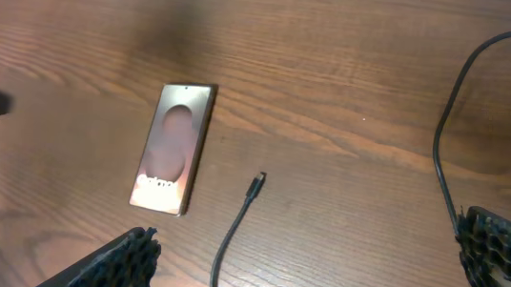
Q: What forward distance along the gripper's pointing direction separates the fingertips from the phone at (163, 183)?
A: 0.24 m.
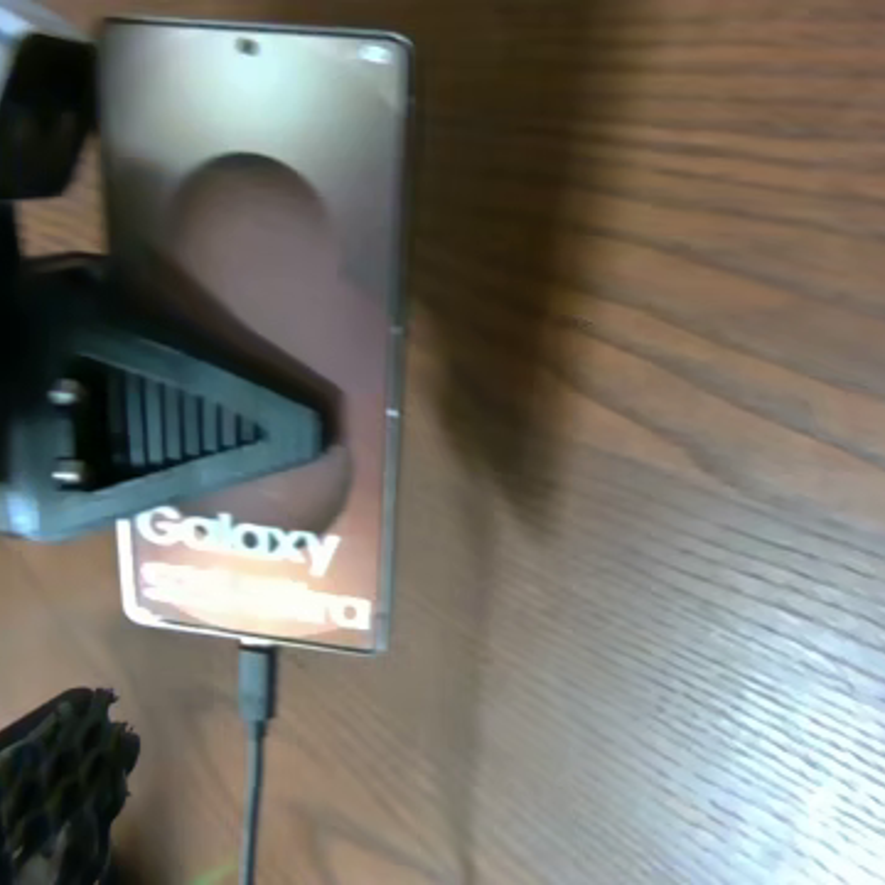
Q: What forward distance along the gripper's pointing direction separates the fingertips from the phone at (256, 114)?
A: 0.13 m.
